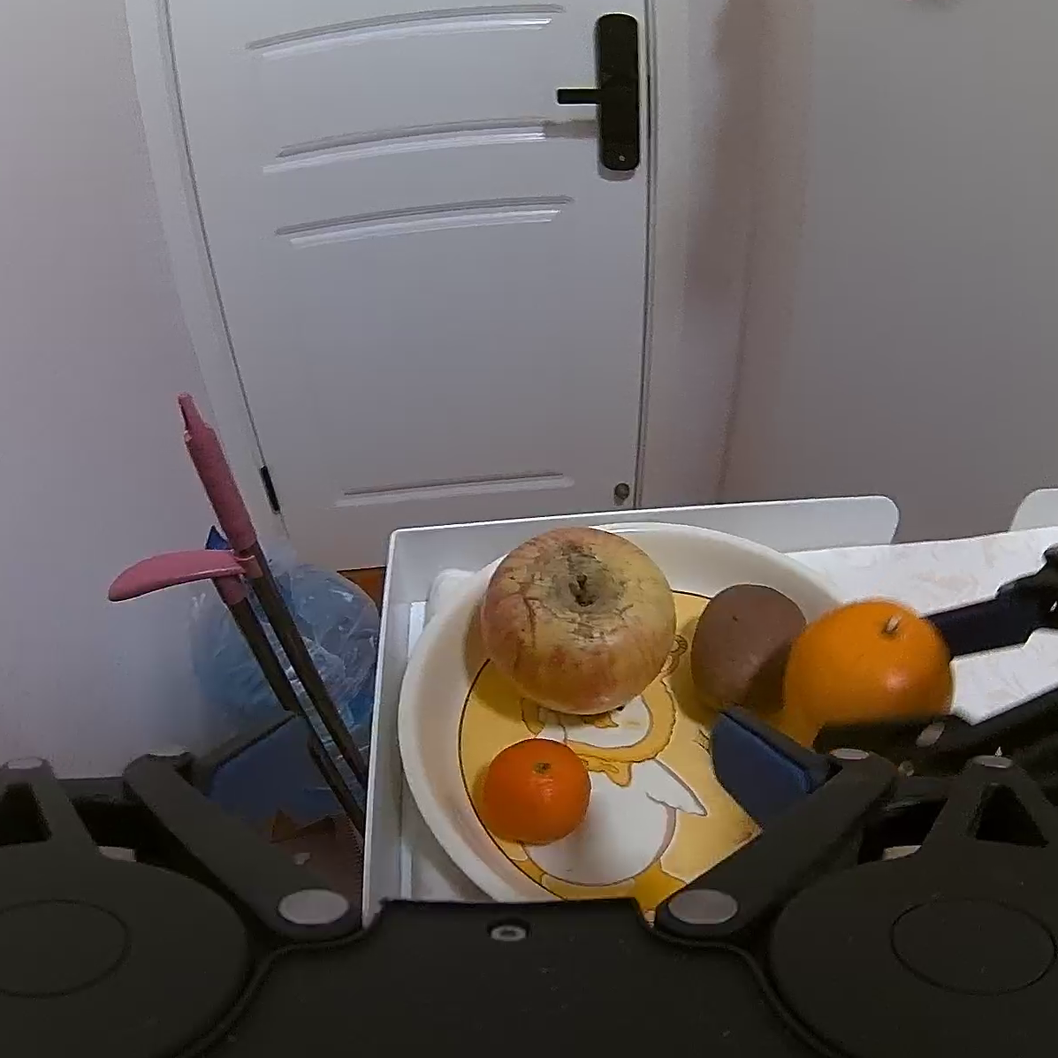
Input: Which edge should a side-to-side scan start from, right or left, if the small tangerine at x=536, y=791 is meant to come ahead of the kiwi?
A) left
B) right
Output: A)
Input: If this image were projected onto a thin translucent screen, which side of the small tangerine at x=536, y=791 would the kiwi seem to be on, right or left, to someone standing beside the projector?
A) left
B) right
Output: B)
